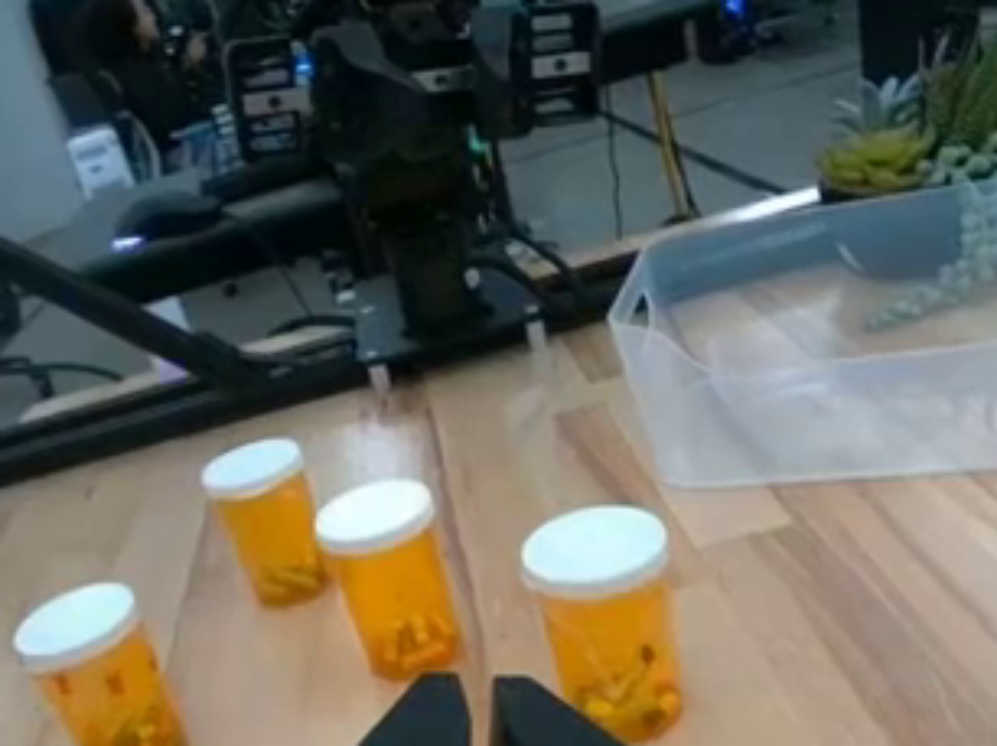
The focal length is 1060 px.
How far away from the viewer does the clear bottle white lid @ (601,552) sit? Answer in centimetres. 32.6cm
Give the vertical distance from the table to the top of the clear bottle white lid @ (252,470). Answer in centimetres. 6.5cm
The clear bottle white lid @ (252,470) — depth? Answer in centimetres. 46.7cm
